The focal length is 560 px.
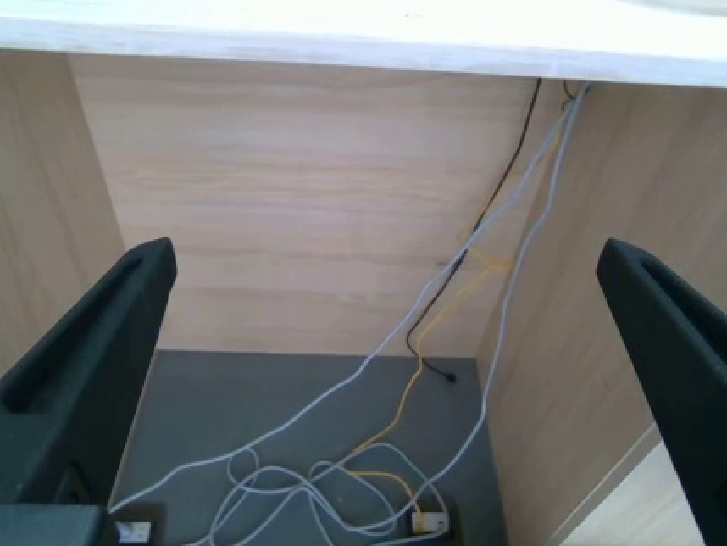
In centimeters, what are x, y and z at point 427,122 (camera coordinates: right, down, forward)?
(10.1, -23.0, 88.0)

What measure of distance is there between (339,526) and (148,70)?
0.846m

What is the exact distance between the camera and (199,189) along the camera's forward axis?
960mm

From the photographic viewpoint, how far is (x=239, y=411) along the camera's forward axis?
1189mm

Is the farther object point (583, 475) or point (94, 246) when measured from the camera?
point (94, 246)

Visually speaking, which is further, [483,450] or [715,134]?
[483,450]

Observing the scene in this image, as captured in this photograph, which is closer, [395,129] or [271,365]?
[395,129]

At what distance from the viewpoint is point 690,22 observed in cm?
28.3

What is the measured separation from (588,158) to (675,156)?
18.9cm

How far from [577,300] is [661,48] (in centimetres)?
60.9

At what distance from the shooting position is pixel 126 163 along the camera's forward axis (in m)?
0.920

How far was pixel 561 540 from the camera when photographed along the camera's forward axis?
0.846 m

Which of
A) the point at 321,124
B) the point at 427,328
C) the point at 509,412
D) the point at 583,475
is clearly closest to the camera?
the point at 583,475

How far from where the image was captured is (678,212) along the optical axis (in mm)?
606

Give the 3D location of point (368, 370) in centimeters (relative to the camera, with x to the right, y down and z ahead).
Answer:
(1.4, 22.1, 127.0)

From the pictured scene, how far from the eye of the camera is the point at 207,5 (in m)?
0.262

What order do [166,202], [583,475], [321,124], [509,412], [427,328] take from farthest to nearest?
[427,328], [509,412], [166,202], [321,124], [583,475]

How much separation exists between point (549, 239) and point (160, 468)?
84.4 centimetres

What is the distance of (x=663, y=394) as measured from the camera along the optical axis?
0.118 meters

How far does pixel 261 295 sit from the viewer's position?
1.152 meters

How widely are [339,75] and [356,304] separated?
0.498 metres

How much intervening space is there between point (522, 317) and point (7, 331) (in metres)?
0.799

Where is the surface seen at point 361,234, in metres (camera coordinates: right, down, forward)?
(-0.001, -0.068, 1.041)
